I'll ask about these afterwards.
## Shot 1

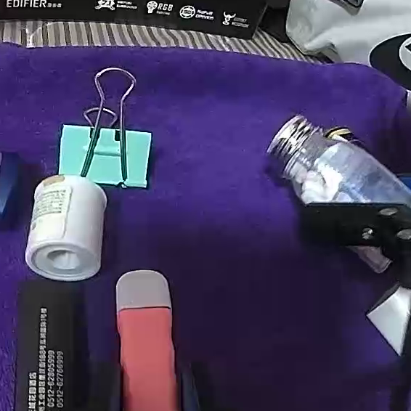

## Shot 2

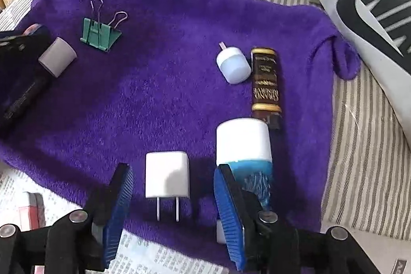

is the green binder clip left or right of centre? Left.
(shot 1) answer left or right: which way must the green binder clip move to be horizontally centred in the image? Right.
